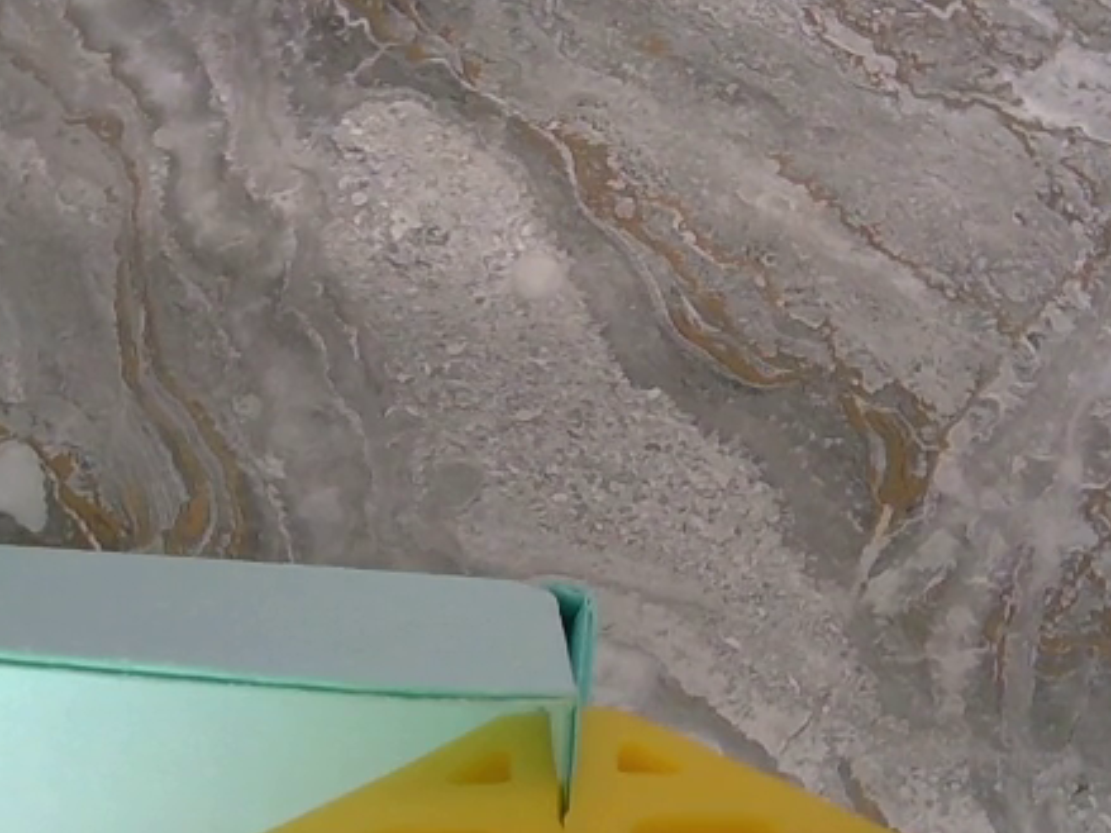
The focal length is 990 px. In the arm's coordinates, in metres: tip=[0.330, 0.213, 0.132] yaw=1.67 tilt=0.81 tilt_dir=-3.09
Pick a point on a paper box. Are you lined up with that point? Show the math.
Paper box: at (120, 776)
Spot straight below the gripper: (532, 771)
Offset right in the image ≈ -0.041 m
Offset up in the image ≈ -0.001 m
Image right, in the arm's axes = (cos(yaw), sin(yaw)) = (cos(1.67), sin(1.67)) = (-0.099, 0.995)
Image up, in the arm's axes = (-sin(yaw), cos(yaw)) = (-0.995, -0.099)
Move = offset right × image right + offset up × image up = -0.041 × (-0.099, 0.995) + (-0.001) × (-0.995, -0.099) = (0.005, -0.041) m
New position = tip + move = (0.330, 0.213) + (0.005, -0.041) = (0.335, 0.172) m
Distance to move = √(0.005² + (-0.041)²) = 0.041 m
Lined up (within 0.02 m)? 0.041 ≥ 0.02, so no
